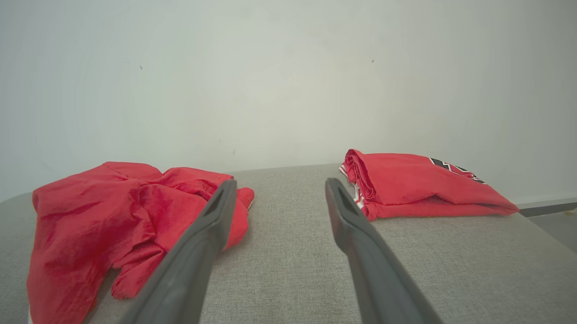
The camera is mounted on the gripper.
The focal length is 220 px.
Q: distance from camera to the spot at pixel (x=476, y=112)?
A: 59.3 centimeters
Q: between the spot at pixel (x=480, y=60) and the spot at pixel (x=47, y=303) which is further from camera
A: The spot at pixel (x=480, y=60)
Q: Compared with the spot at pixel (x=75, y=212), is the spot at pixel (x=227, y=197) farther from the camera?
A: No
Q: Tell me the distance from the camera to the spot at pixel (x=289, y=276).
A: 22.0 centimeters
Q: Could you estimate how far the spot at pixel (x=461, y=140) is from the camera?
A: 61.9 centimeters
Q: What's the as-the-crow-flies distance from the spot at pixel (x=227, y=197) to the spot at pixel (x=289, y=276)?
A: 16.4 centimeters
